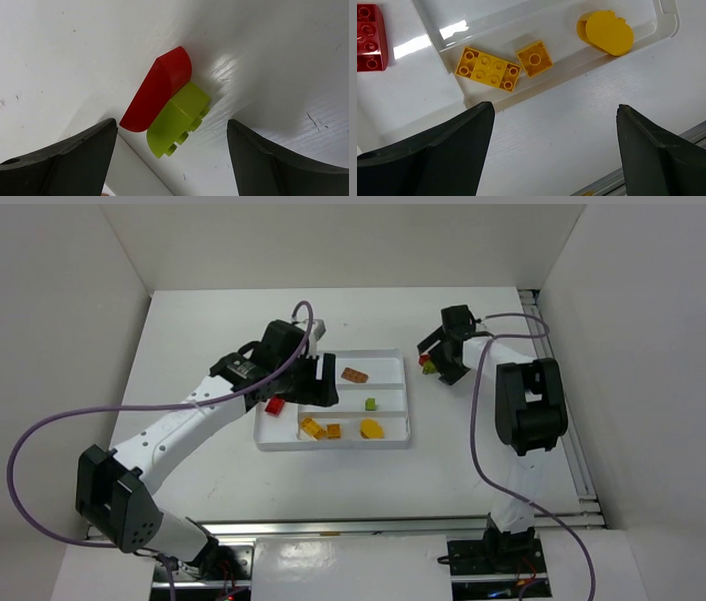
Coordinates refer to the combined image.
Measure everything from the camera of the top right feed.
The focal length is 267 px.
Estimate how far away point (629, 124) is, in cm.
11.8
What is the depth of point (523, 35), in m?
0.305
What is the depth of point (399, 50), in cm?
27.2
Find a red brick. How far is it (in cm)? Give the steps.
Position in the image: (366, 36)
Opposite edges: (367, 4), (367, 71)
Apparent size = 71 - 4 = 67 px
Physical size ~ 6.3 cm
Depth = focal length * physical size / apparent size = 267 * 6.3 / 67 = 25.1 cm
